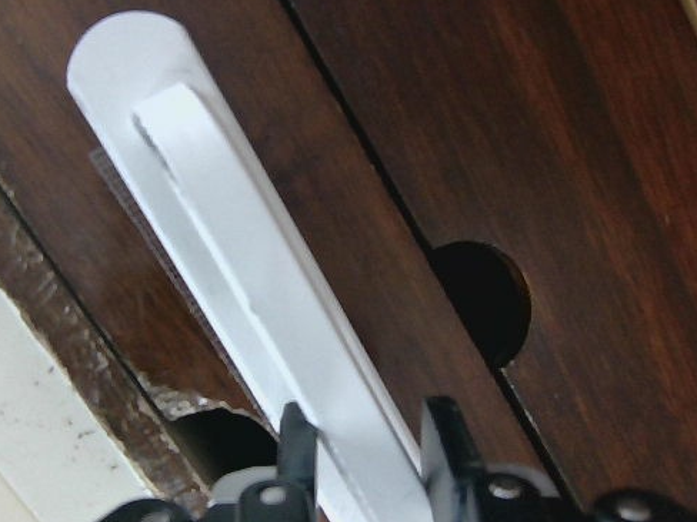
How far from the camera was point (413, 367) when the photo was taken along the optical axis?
0.180 m

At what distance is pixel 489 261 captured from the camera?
0.183 m

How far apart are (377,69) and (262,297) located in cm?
6.8

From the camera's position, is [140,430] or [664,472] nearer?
[140,430]

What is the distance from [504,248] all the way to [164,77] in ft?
0.321

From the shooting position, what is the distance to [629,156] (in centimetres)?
18.8

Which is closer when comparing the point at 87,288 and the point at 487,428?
the point at 87,288

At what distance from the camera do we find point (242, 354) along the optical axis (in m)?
0.158

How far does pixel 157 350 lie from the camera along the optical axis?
6.46 inches

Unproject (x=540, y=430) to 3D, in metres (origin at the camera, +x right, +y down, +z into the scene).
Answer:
(0.054, 0.048, 0.192)

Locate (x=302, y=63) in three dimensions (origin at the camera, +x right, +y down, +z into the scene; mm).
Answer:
(-12, -49, 165)

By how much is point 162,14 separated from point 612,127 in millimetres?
122

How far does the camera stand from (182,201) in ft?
0.469

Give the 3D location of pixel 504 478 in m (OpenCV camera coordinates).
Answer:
(0.026, 0.036, 0.113)

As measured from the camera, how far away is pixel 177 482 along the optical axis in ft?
0.550

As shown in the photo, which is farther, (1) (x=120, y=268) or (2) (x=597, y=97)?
(2) (x=597, y=97)

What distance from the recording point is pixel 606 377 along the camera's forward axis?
7.65 inches

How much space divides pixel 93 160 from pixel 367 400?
0.278 ft

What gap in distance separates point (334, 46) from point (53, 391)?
0.111 metres

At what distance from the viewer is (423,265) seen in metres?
0.178

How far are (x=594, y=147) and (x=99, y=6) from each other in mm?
132

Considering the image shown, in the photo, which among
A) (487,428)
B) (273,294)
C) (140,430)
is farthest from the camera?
(487,428)

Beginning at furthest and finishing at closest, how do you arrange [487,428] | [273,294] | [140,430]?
[487,428]
[140,430]
[273,294]
